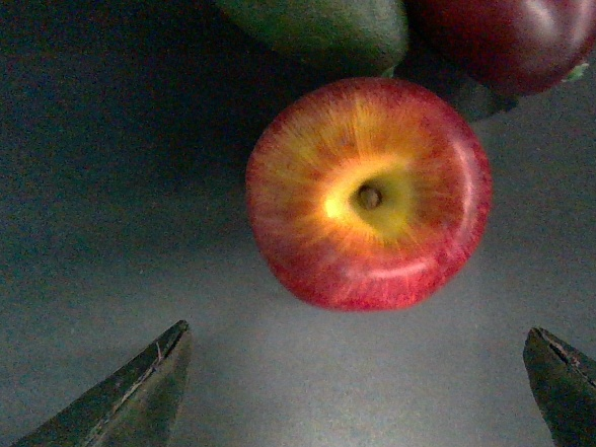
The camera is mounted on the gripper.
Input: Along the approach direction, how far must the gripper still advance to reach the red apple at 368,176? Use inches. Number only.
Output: 1.2
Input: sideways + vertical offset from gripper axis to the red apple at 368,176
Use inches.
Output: right by 0.2, up by 1.2
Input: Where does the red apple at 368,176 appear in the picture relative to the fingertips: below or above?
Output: above
